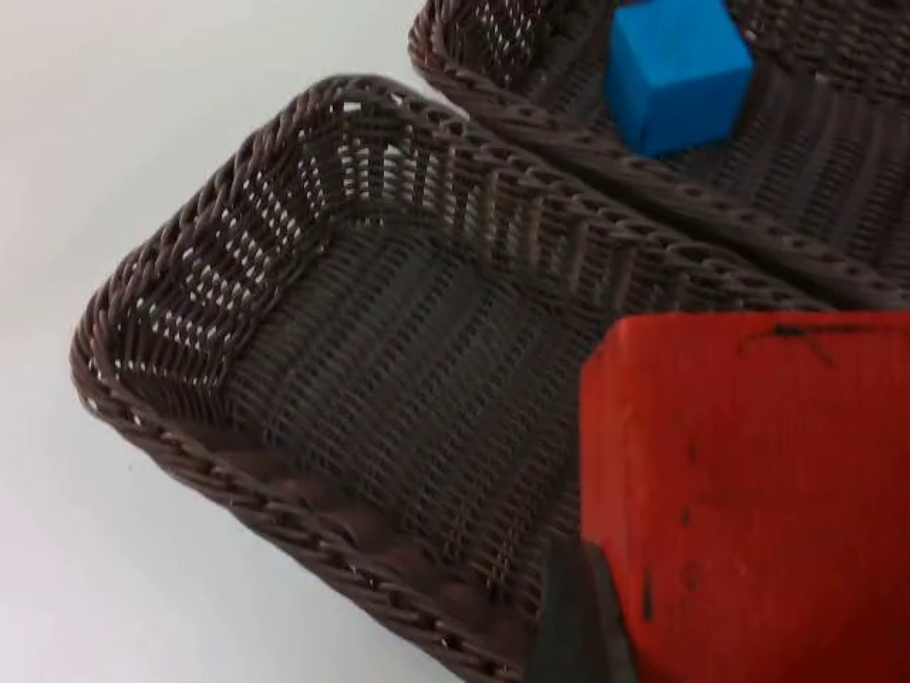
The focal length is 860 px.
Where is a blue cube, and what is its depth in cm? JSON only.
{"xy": [680, 60], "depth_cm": 38.9}
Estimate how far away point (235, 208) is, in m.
0.370
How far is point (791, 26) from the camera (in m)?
0.455
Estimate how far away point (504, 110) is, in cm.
37.5
